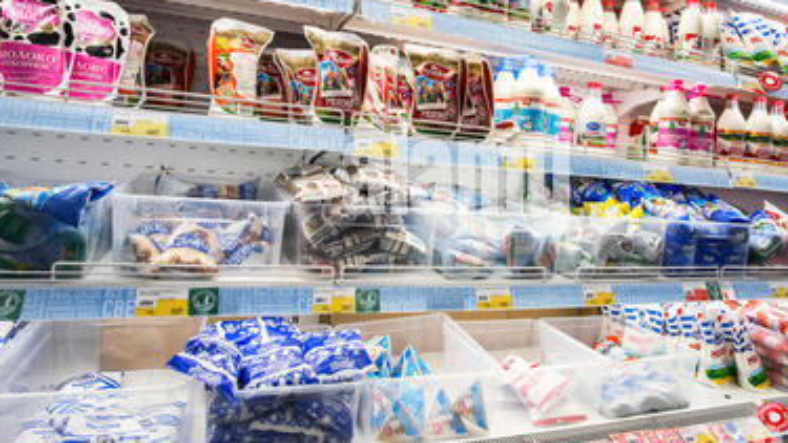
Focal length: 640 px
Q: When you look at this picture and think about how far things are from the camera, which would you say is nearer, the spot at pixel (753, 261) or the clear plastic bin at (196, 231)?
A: The clear plastic bin at (196, 231) is nearer.
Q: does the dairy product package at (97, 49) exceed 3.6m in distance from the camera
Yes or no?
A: No.
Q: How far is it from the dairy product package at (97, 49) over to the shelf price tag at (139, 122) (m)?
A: About 0.22m.
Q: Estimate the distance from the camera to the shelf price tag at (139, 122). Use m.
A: It's roughly 1.38m from the lens.
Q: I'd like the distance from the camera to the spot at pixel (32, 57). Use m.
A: About 1.36m from the camera.
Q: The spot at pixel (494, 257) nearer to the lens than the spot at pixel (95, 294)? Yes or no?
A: No.
